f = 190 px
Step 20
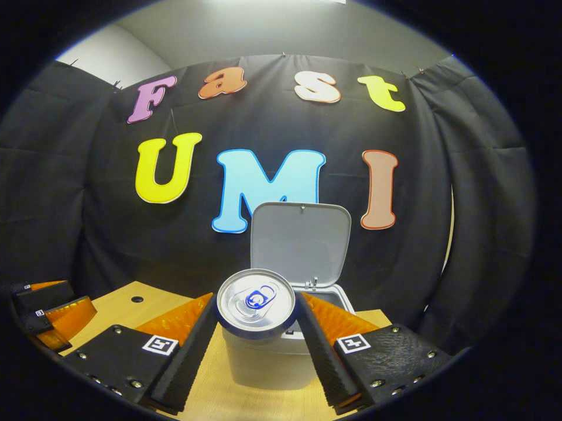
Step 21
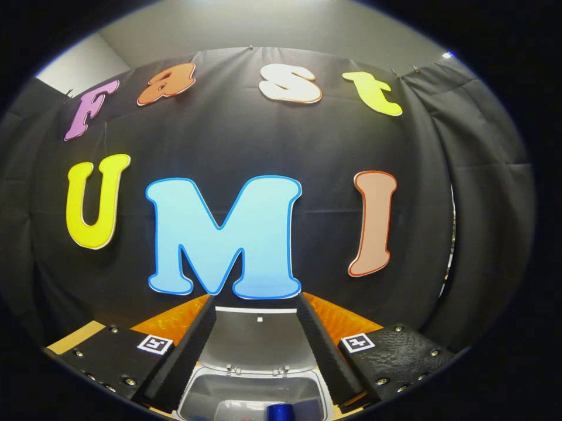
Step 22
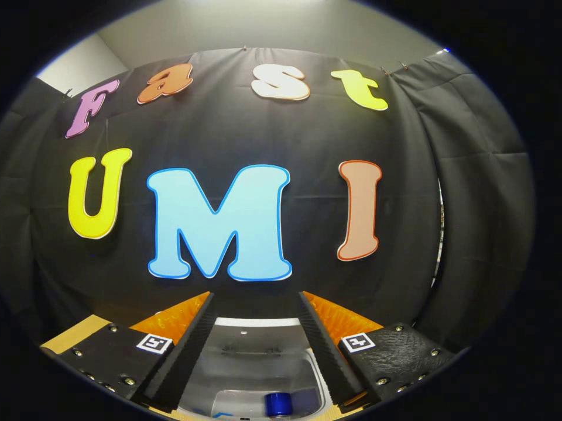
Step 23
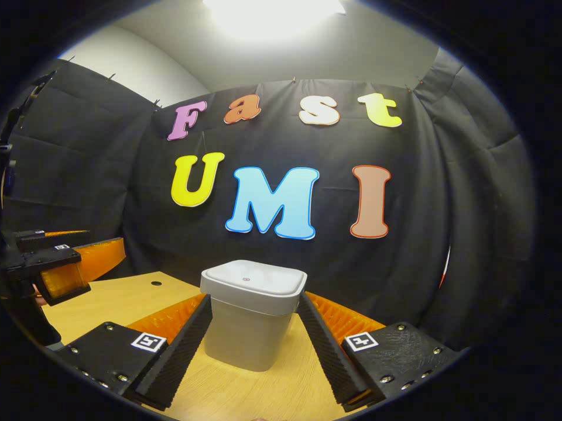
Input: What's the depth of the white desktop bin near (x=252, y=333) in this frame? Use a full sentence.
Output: The white desktop bin near (x=252, y=333) has a depth from the camera of 10.2 inches.
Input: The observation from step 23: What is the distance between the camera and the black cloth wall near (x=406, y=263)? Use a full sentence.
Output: The z-distance from the camera to the black cloth wall near (x=406, y=263) is 22.6 inches.
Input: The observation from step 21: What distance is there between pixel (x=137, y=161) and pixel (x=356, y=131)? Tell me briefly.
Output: The distance separating pixel (x=137, y=161) and pixel (x=356, y=131) is roughly 22.2 inches.
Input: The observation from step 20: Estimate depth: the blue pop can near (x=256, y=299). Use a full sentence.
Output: Along the camera's viewing axis, the blue pop can near (x=256, y=299) is 4.8 inches out.
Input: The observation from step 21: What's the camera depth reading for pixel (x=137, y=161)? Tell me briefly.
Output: Pixel (x=137, y=161) has a depth from the camera of 13.3 inches.
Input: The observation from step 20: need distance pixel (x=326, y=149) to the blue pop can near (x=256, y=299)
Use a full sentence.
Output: The estimated distance from the blue pop can near (x=256, y=299) to pixel (x=326, y=149) is 21.5 inches.
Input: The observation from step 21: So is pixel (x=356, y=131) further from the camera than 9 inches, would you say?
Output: Yes
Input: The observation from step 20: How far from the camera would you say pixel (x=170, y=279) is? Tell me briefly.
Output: The range from the camera to pixel (x=170, y=279) is 22.9 inches.
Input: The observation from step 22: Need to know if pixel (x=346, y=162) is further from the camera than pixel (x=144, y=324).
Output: Yes
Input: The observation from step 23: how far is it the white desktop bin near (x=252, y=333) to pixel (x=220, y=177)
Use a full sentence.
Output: The distance of the white desktop bin near (x=252, y=333) from pixel (x=220, y=177) is about 26.8 inches.
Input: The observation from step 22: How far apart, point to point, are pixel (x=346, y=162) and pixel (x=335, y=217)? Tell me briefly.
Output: As the crow flies, pixel (x=346, y=162) to pixel (x=335, y=217) is 6.3 inches.
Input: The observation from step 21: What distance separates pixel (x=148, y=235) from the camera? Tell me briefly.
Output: The distance between the lens and pixel (x=148, y=235) is 13.0 inches.
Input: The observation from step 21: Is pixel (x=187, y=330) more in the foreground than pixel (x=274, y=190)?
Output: Yes
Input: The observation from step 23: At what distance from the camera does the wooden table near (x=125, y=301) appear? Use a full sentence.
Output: Along the camera's viewing axis, the wooden table near (x=125, y=301) is 15.5 inches out.
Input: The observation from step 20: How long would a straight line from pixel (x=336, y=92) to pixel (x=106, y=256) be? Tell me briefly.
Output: Pixel (x=336, y=92) and pixel (x=106, y=256) sit about 49.2 inches from each other.
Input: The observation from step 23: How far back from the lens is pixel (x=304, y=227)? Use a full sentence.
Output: The distance between the camera and pixel (x=304, y=227) comes out to 25.0 inches.
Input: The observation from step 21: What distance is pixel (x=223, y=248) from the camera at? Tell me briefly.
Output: The camera depth at pixel (x=223, y=248) is 13.4 inches.
